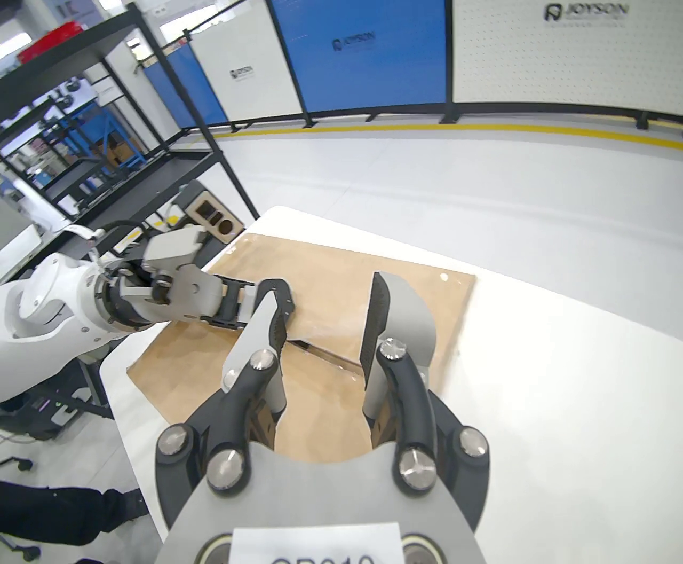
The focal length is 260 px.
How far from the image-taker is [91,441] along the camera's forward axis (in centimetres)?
110.3

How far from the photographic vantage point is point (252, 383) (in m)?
0.077

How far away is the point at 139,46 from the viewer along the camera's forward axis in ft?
9.802

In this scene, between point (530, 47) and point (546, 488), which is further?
point (530, 47)

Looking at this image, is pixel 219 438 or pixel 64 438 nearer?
pixel 219 438

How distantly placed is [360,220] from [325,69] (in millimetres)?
1594

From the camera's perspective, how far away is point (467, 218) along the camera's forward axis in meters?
1.251

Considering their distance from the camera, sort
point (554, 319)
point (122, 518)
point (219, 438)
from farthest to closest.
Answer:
point (122, 518) > point (554, 319) > point (219, 438)

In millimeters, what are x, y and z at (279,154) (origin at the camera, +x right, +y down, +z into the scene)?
(-472, -1211, 2372)

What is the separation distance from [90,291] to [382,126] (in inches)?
95.52

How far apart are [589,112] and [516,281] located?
1978mm

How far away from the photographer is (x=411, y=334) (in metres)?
0.087

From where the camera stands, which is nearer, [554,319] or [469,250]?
[554,319]

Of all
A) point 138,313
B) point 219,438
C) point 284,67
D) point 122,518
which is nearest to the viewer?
point 219,438

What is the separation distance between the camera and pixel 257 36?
2.122m

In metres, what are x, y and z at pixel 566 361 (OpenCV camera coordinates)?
(0.290, 0.092, 0.300)

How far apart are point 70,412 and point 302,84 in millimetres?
2845

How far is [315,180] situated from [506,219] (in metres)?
1.276

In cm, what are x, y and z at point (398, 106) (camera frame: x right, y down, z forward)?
(55.6, -145.6, 202.0)

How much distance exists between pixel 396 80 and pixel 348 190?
1.059 m

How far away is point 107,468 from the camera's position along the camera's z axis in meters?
1.003

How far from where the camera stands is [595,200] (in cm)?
109.1

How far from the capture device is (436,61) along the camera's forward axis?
1654mm
